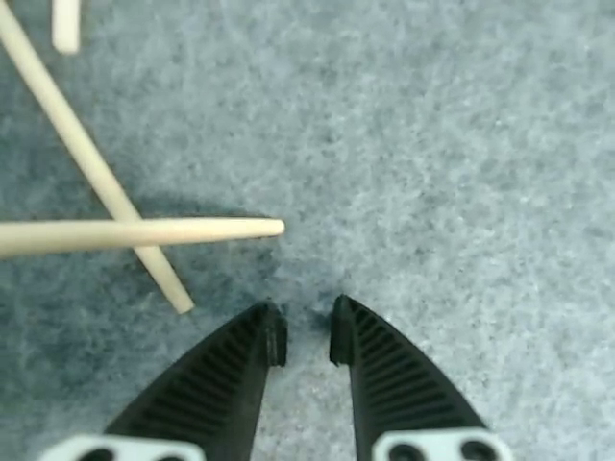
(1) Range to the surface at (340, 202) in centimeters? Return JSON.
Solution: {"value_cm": 11.5}
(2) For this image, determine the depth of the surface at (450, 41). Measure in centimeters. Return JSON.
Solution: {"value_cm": 11.2}
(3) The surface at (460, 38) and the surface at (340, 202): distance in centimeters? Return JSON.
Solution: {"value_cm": 5.2}
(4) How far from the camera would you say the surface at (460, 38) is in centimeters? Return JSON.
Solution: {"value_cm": 11.2}
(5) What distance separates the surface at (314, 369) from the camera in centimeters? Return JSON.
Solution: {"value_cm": 11.9}
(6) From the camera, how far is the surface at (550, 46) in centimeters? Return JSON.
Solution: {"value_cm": 11.4}
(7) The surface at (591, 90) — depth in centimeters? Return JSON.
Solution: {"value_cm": 11.5}
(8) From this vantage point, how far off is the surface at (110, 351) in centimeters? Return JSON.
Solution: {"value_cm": 11.4}
